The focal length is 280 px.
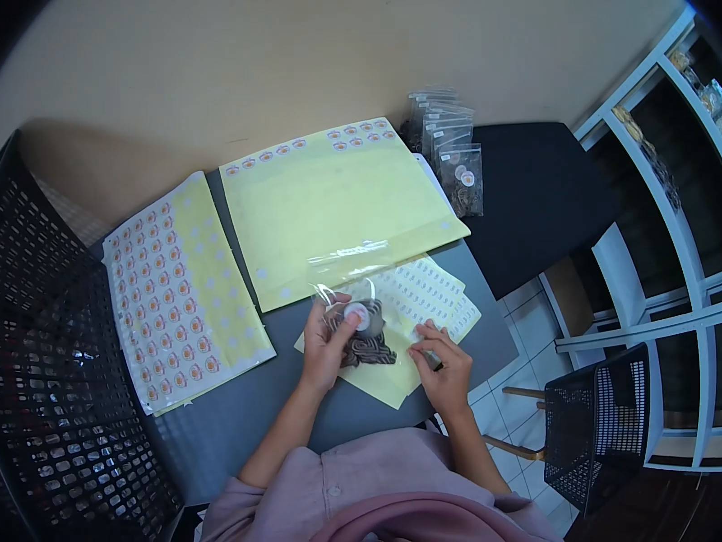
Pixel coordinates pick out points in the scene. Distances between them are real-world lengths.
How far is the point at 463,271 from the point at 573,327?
1.372 meters

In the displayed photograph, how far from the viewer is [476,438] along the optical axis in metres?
0.295

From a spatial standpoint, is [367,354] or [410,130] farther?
[410,130]

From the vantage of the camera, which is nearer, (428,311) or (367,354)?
(367,354)

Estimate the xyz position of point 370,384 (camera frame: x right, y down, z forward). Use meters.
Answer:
(0.012, 0.151, 0.349)

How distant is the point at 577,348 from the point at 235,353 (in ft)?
5.564

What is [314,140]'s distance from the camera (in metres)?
0.454

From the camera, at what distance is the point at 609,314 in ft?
3.943

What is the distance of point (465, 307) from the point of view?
39.5cm

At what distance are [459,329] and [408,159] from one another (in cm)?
29.8

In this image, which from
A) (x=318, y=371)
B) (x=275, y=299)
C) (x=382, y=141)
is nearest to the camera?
(x=318, y=371)

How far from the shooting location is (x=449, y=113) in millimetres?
434

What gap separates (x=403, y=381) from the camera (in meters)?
0.354

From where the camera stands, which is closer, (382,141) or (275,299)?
(275,299)

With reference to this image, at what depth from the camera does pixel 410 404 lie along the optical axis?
347 millimetres

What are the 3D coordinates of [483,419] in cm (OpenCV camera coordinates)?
(63.4, 76.1, 119.2)

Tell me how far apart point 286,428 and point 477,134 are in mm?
782

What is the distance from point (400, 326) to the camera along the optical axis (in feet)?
1.230

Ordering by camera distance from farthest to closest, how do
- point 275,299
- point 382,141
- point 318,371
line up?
point 382,141
point 275,299
point 318,371

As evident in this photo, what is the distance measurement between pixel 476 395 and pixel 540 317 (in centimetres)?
62.5

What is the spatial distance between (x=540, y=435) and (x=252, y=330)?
1685mm

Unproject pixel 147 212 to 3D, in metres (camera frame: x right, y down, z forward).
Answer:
(-0.374, -0.108, 0.373)

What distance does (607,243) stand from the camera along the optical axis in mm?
900
